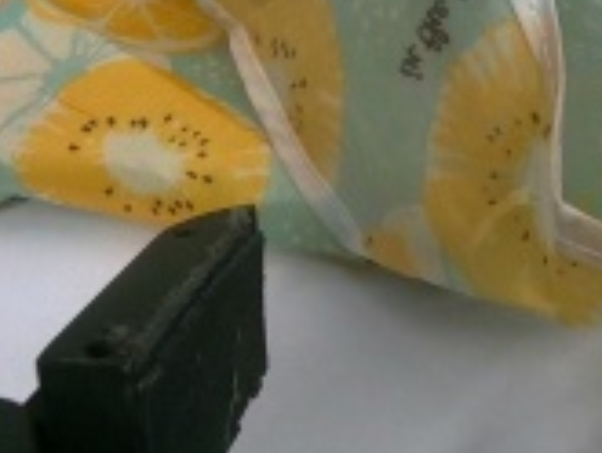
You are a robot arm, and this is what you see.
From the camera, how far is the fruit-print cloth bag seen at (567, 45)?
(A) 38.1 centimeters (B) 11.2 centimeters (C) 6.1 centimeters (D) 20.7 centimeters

(B)

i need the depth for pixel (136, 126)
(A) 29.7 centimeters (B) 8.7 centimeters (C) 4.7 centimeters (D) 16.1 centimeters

(D)

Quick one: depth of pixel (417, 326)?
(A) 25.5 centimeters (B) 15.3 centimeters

(B)

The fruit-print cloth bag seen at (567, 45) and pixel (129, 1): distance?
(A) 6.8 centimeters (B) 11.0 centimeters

(B)

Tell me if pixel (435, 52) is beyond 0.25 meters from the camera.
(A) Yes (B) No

(B)

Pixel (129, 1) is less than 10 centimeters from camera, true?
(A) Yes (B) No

(B)

